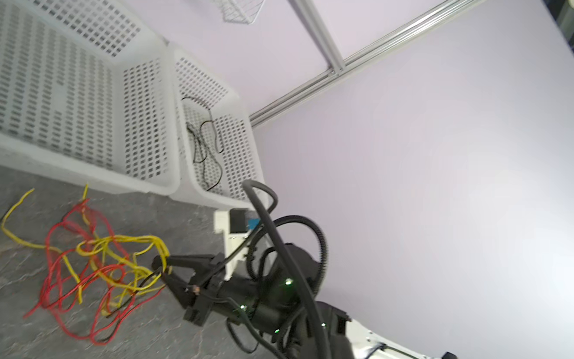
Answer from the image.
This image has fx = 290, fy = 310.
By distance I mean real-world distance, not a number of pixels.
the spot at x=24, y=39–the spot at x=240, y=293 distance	0.490 meters
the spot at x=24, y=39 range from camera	0.504 meters
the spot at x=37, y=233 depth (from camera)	0.423 meters
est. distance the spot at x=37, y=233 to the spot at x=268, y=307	0.317 meters
